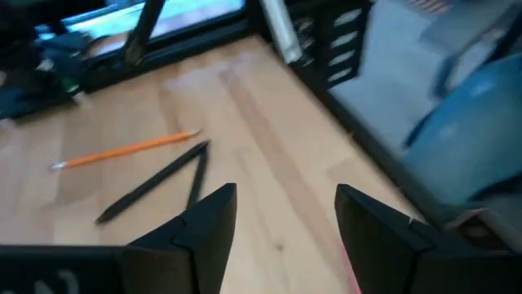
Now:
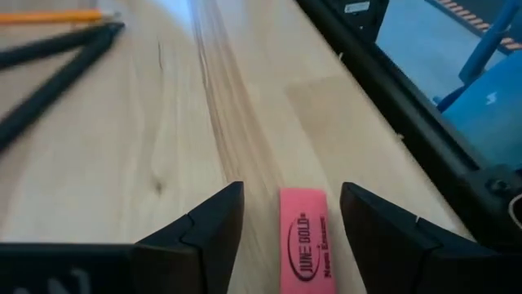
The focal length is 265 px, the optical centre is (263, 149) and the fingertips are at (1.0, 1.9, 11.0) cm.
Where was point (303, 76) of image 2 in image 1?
[332, 158]
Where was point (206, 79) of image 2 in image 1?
[277, 175]
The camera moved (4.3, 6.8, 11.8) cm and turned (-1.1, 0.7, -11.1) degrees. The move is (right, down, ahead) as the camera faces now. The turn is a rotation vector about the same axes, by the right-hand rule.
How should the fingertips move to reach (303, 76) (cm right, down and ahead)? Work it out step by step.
Same point in image 1: (332, 158)
Lens distortion: small
Corrected for the turn = (332, 158) rotated by (1.1, -0.7, 11.1) degrees = (326, 166)
Parallax in y = 166 − 76 = 90 px
Pixels from centre = 166 − 149 = 17 px
Depth = (focal length × move down − pixels from centre × move ahead) / parallax = (265 × 6.8 − 17 × 11.8) / 90 = (1802 − 200.6) / 90 = 1601.4 / 90 = 17.8 cm
Right of the camera = (x − centre x) × depth / focal length = (303 − 263) × 17.8 / 265 = 2.7 cm
Down from the camera = (y − centre y) × depth / focal length = (76 − 149) × 17.8 / 265 = -4.9 cm
From the fingertips = (right, down, depth) − fingertips = (2.7, -4.9, 17.8) − (1.0, 1.9, 11.0) = (1.7, -6.8, 6.8) cm
If I closed now, would that point be between the fingertips? no
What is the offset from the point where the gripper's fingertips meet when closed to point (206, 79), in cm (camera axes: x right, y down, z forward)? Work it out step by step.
Same point in image 1: (277, 175)
Lens distortion: small
Corrected for the turn = (277, 175) rotated by (1.1, -0.7, 11.1) degrees = (269, 172)
Parallax in y = 172 − 79 = 93 px
Pixels from centre = 172 − 149 = 23 px
Depth = (focal length × move down − pixels from centre × move ahead) / parallax = (265 × 6.8 − 23 × 11.8) / 93 = (1802 − 271.4) / 93 = 1530.6 / 93 = 16.5 cm
Right of the camera = (x − centre x) × depth / focal length = (206 − 263) × 16.5 / 265 = -3.5 cm
Down from the camera = (y − centre y) × depth / focal length = (79 − 149) × 16.5 / 265 = -4.4 cm
From the fingertips = (right, down, depth) − fingertips = (-3.5, -4.4, 16.5) − (1.0, 1.9, 11.0) = (-4.5, -6.3, 5.5) cm
If I closed now, would that point be between the fingertips? no
